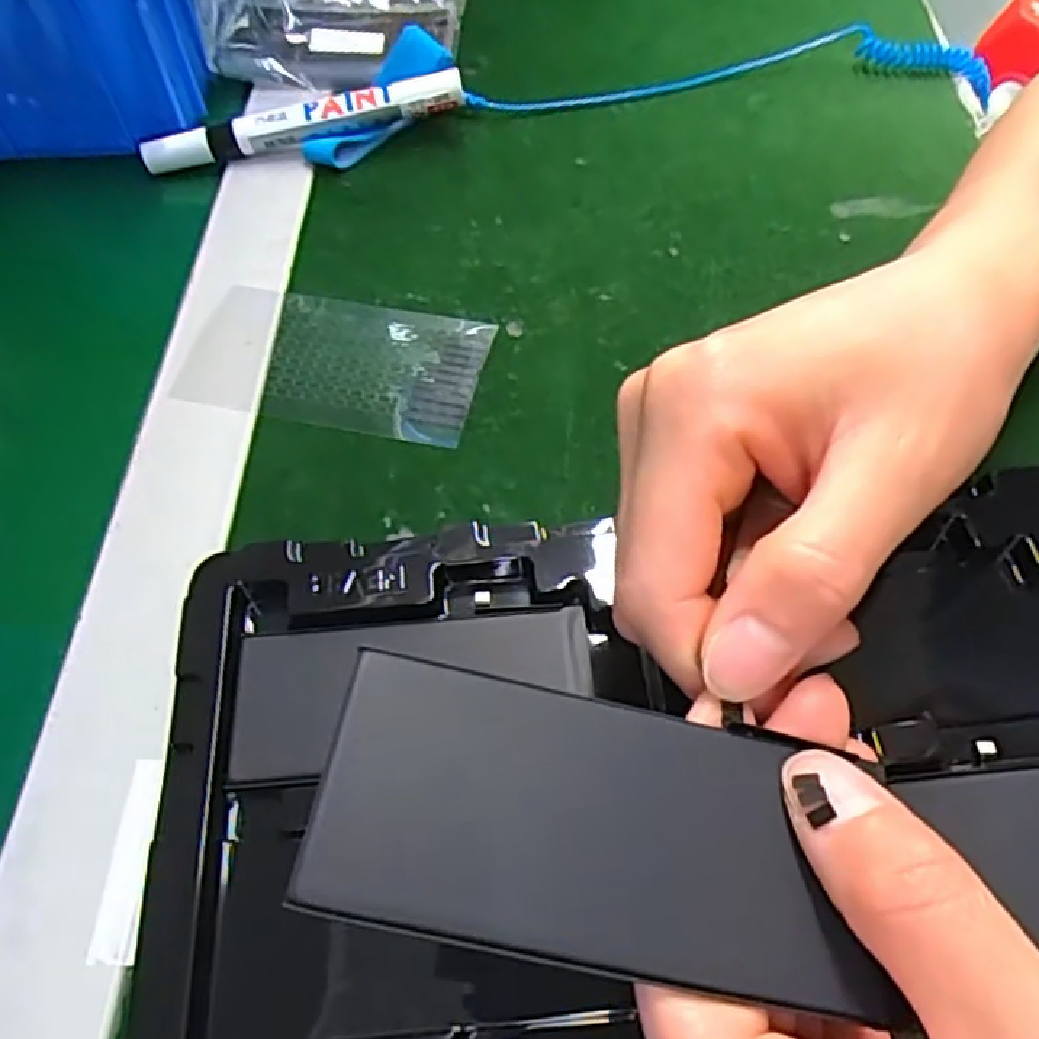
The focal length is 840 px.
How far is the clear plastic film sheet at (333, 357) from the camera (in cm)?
30.9
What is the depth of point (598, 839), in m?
0.140
